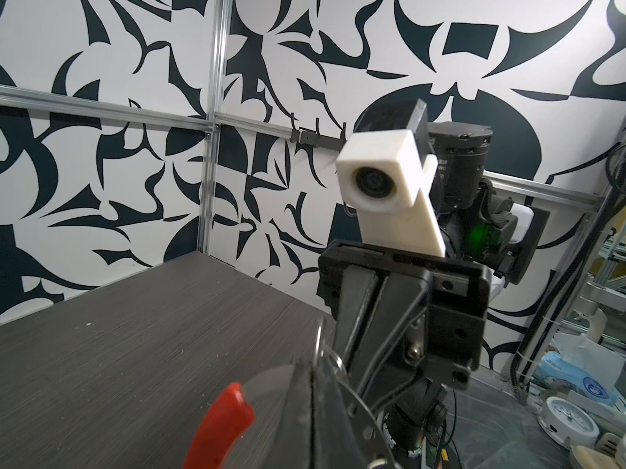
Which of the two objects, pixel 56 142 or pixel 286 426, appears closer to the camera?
pixel 286 426

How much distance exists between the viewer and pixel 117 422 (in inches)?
16.21

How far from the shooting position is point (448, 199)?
0.197m

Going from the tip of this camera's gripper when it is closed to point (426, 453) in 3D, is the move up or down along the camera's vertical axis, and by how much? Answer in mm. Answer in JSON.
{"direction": "down", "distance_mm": 298}

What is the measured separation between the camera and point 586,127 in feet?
1.725

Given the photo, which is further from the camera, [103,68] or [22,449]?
[103,68]

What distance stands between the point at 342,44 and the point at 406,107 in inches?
26.98

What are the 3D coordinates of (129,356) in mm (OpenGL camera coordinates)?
(-359, -221, -517)

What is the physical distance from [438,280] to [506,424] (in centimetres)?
61.3

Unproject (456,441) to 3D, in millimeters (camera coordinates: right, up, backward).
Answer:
(262, -354, -497)

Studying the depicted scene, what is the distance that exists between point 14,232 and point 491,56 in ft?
3.447

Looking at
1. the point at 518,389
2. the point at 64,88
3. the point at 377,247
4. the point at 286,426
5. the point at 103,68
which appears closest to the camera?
the point at 286,426

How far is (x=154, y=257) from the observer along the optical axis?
829 mm

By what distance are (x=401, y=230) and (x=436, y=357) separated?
0.237 feet

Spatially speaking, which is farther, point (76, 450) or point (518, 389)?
point (518, 389)

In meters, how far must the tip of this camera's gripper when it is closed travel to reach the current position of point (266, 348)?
0.557

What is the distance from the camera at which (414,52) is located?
2.007 ft

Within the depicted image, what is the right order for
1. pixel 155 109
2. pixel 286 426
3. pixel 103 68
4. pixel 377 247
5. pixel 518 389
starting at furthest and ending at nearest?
1. pixel 155 109
2. pixel 518 389
3. pixel 103 68
4. pixel 377 247
5. pixel 286 426

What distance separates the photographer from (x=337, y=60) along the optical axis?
0.681 m

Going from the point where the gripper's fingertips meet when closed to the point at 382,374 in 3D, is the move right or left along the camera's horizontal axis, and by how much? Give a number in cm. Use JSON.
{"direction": "right", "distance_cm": 4.1}

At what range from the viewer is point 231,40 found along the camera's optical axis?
79.0 centimetres

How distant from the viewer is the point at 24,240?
53.8 cm

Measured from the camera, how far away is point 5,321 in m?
0.546

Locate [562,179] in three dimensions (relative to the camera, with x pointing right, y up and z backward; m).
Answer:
(0.531, 0.109, -0.558)

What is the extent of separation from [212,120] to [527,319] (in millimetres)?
1030

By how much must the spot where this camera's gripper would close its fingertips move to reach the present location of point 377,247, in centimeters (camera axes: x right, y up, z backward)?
(4.5, 4.0, -7.9)

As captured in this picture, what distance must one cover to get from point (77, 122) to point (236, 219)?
1.568 feet
